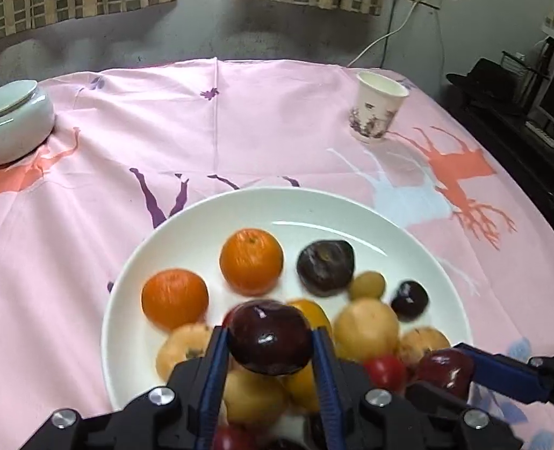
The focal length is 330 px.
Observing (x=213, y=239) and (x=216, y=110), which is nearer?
(x=213, y=239)

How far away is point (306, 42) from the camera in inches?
39.66

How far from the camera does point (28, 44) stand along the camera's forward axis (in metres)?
0.73

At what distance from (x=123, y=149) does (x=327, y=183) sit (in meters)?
0.24

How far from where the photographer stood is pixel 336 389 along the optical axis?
0.267 feet

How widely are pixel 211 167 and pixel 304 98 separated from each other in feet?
0.76

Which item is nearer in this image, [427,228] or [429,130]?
[427,228]

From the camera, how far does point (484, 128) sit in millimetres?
973

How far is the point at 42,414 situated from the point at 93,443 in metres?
0.17

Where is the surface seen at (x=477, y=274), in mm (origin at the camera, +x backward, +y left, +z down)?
(-287, -203, 46)

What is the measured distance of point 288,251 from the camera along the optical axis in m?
0.27

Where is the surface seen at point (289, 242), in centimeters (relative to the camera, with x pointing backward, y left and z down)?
(-27.5, -1.0, 1.5)

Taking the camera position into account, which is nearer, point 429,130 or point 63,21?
point 429,130

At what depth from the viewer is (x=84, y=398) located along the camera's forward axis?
169 millimetres

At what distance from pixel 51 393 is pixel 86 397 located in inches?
1.19

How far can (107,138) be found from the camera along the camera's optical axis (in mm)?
371

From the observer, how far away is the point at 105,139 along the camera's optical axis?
0.37m

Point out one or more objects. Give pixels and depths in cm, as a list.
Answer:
- pink tablecloth (215, 125): 41.6 cm
